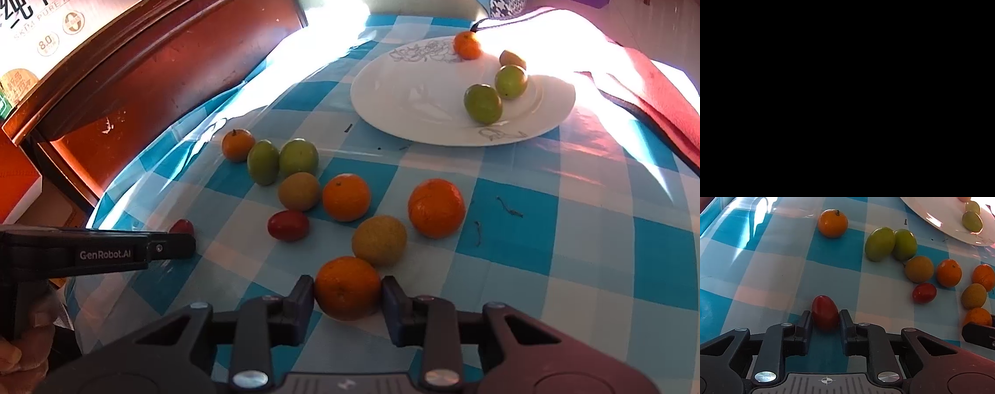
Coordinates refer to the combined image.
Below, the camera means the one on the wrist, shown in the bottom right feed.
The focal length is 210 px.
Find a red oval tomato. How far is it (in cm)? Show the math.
Position in the image: (825, 312)
Opposite edges: (822, 295), (828, 331)
Apparent size = sqrt((828 - 822)**2 + (331 - 295)**2) = 36 px
True size ~ 2.7 cm
Distance = focal length * true size / apparent size = 210 * 2.7 / 36 = 15.8 cm
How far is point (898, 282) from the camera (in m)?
0.202
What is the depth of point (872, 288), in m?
0.196
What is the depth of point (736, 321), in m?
0.163
